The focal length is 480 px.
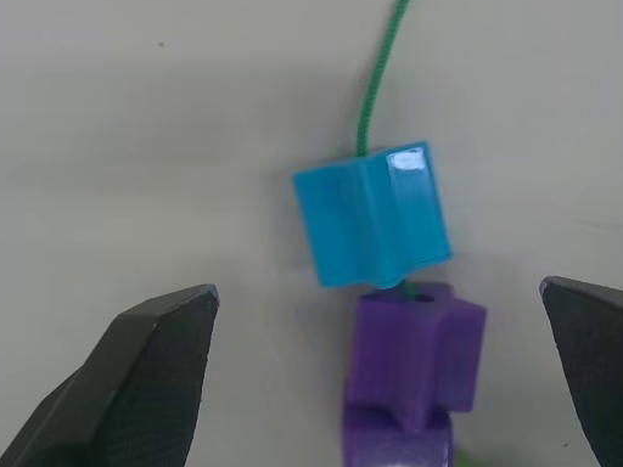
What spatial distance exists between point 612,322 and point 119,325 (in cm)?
7.8

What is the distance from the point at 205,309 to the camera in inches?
3.81

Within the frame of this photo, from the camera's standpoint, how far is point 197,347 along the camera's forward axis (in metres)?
0.091

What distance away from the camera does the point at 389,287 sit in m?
0.112

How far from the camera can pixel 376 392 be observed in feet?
0.378

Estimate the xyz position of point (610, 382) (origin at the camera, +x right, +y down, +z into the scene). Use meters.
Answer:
(0.049, 0.024, 0.074)

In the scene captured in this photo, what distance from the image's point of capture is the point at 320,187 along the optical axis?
0.374ft

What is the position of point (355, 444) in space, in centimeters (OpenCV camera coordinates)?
(1.1, 5.1, 11.3)

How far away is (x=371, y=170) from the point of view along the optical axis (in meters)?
0.107

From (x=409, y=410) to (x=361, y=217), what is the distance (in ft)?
0.152

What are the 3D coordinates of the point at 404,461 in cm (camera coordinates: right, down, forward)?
(2.2, 5.4, 11.1)

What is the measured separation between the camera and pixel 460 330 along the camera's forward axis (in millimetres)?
112

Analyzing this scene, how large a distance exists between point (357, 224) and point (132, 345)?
0.059 meters

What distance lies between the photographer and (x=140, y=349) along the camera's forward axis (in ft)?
0.221

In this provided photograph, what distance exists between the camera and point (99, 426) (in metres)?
0.058

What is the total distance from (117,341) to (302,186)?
0.059 metres
